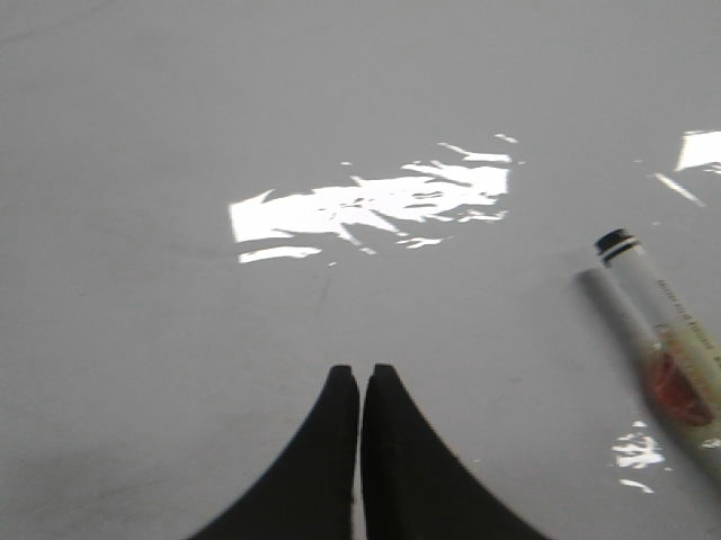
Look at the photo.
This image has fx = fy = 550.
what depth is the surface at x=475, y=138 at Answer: 10.4 inches.
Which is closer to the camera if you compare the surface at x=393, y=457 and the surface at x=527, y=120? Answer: The surface at x=393, y=457.
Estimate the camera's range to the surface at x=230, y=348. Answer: 8.2 inches.
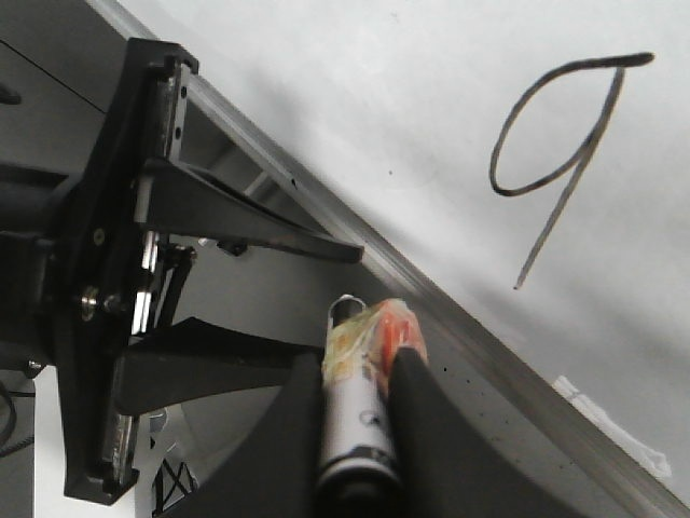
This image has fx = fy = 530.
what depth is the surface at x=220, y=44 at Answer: 11.3 inches.
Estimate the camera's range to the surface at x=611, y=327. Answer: 7.1 inches.
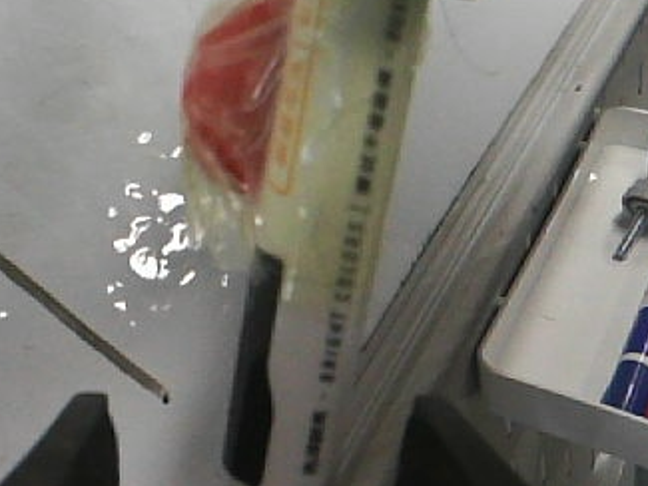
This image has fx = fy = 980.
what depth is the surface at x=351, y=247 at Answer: 4.6 inches.
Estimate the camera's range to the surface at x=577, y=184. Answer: 20.5 inches.
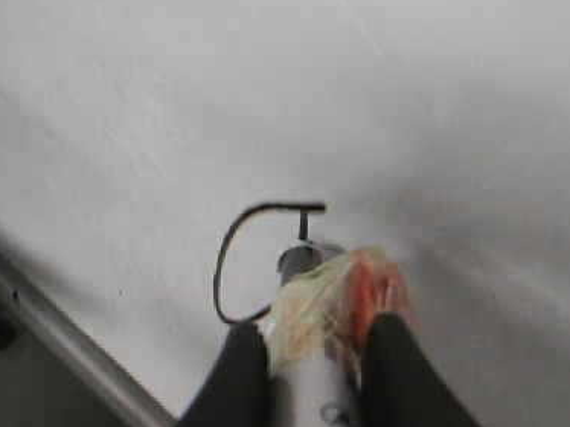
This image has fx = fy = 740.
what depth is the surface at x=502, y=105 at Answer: 6.1 inches.
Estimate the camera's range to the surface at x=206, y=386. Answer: 3.7 inches.
